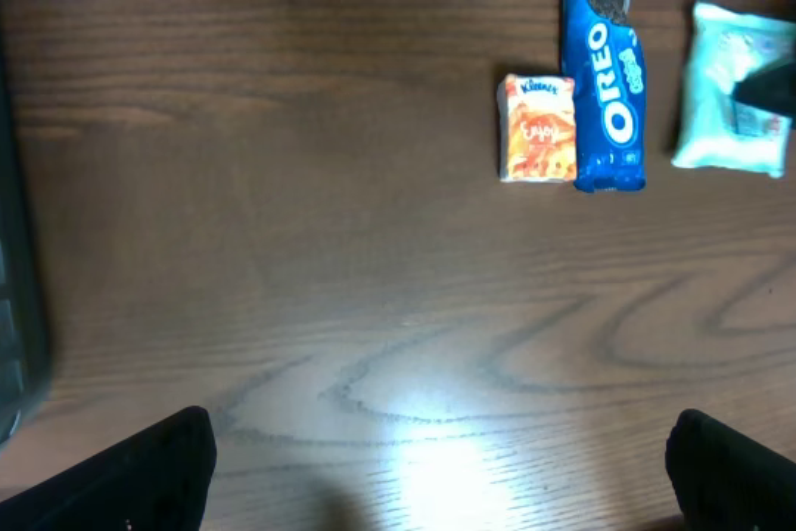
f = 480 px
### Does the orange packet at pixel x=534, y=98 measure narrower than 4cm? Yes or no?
No

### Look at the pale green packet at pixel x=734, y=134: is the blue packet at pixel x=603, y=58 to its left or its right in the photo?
left

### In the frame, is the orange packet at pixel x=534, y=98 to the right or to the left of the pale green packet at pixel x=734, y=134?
left

